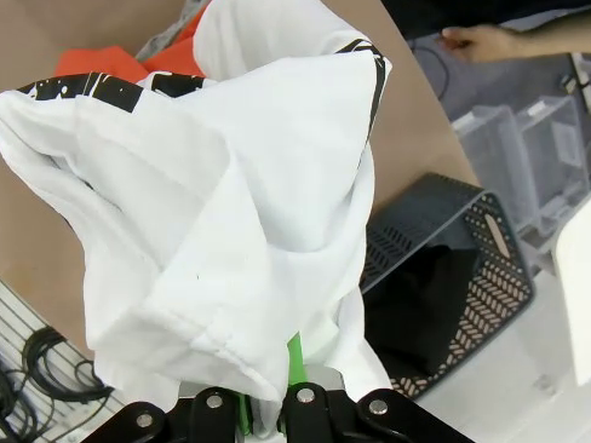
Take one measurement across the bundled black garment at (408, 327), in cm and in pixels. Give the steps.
Actual span ≈ 15.8 cm
Endpoints: (395, 376), (430, 248)
Span in the image = √((430 − 395)² + (376 − 248)²) = 133 px
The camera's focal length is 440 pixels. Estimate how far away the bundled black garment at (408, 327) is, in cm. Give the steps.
Distance from the camera = focal length × actual span ÷ span in the image = 440 × 15.8 ÷ 133 = 52.3 cm
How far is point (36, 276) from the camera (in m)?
0.508
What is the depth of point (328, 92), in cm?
10.3
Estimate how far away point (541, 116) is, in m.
1.451
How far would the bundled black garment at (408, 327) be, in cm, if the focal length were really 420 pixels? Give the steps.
Distance from the camera = focal length × actual span ÷ span in the image = 420 × 15.8 ÷ 133 = 49.9 cm
